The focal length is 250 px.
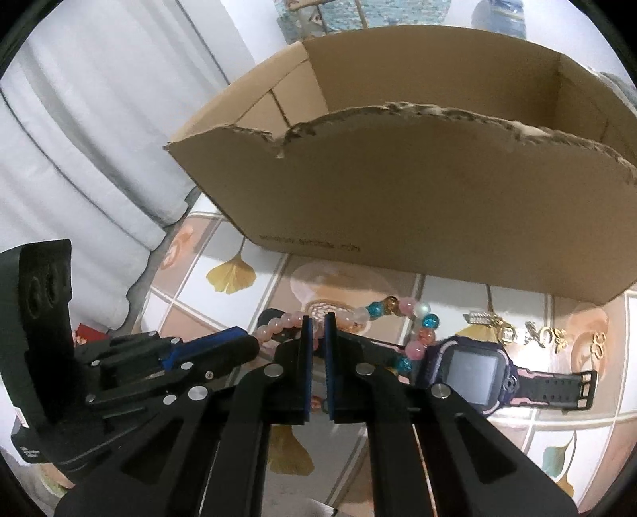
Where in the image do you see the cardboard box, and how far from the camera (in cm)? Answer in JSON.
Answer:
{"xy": [418, 191], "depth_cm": 8.4}

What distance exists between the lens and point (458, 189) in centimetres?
7.4

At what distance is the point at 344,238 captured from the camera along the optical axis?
137mm

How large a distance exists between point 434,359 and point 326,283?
87mm

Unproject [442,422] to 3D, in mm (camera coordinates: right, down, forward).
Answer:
(36, 45, 51)

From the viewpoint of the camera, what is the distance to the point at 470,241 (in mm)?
98

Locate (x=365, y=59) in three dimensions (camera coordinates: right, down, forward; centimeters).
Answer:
(5.4, -22.4, 19.7)

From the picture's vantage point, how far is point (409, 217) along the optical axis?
3.94 inches

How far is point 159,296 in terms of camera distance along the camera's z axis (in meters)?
0.216

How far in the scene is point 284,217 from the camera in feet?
0.451

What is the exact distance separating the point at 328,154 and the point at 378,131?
0.072ft

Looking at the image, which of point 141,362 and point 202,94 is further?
point 202,94

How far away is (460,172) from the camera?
67 millimetres

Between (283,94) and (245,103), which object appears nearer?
(245,103)

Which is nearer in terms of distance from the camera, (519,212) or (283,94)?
(519,212)

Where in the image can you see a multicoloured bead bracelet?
(417, 314)

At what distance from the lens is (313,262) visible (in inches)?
6.97

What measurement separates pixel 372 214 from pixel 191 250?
0.199 meters

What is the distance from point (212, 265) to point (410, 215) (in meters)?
0.176
